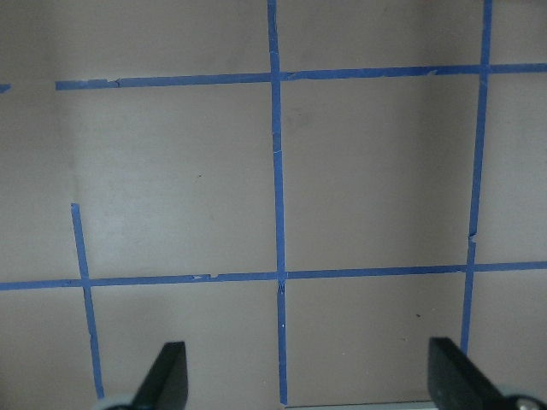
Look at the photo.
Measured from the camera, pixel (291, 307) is 0.509 m away.
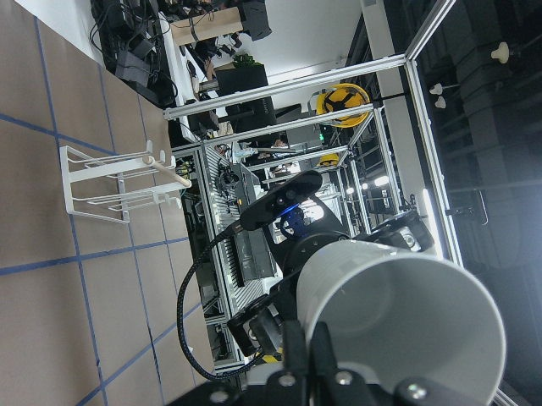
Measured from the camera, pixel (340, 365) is 0.144 m away.
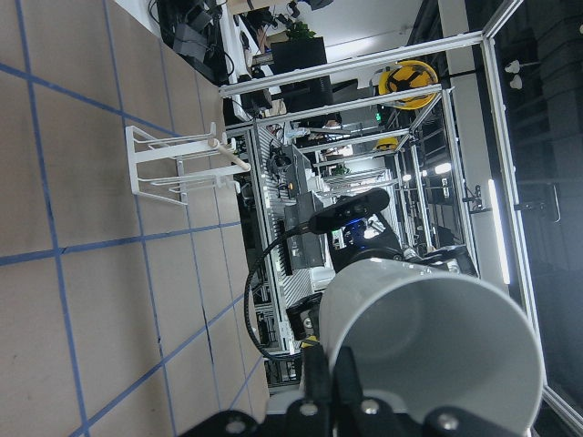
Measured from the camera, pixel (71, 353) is 0.570 m away.
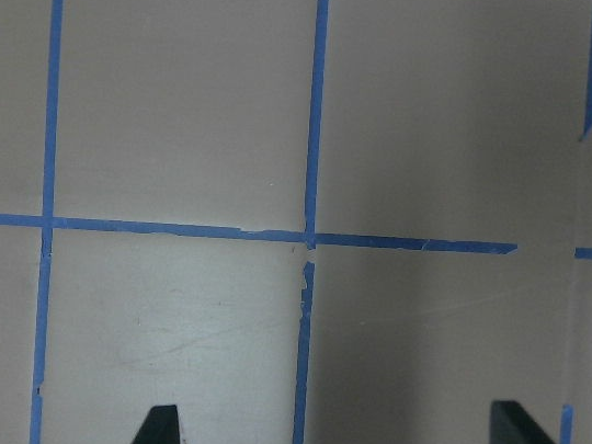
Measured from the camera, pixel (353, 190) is 0.460 m away.
